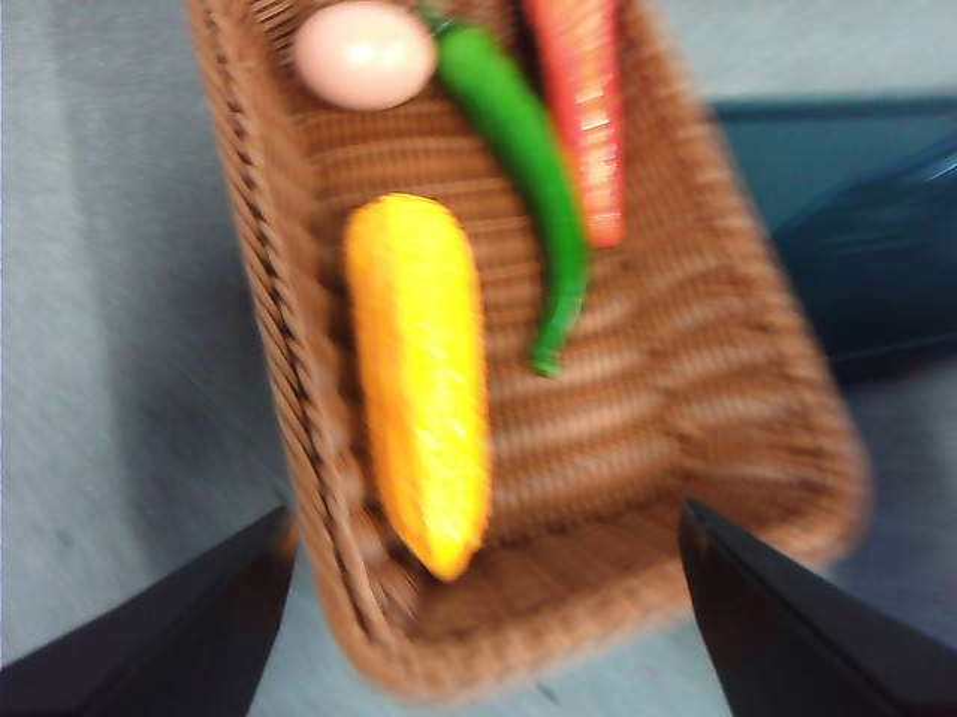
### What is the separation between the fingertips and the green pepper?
It measures 23.2 centimetres.

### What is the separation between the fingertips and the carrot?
It measures 24.2 centimetres.

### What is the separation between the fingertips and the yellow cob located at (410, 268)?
It measures 13.8 centimetres.

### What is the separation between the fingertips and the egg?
It measures 22.7 centimetres.

